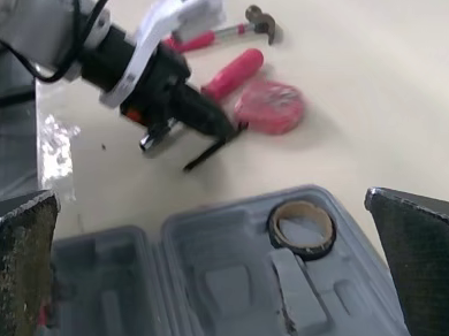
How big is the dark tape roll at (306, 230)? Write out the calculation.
Physical size: about 4.3 cm
Opposite edges: (271, 215), (333, 243)
Apparent size = sqrt((333 - 271)^2 + (243 - 215)^2) = 68 px
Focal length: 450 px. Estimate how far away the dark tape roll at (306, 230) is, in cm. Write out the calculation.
Depth = focal length * physical size / apparent size = 450 * 4.3 / 68 = 28.5 cm
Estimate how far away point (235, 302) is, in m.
0.264
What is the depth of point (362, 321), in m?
0.247
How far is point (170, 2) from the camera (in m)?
0.313
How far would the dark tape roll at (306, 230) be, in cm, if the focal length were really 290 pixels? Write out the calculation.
Depth = focal length * physical size / apparent size = 290 * 4.3 / 68 = 18.3 cm
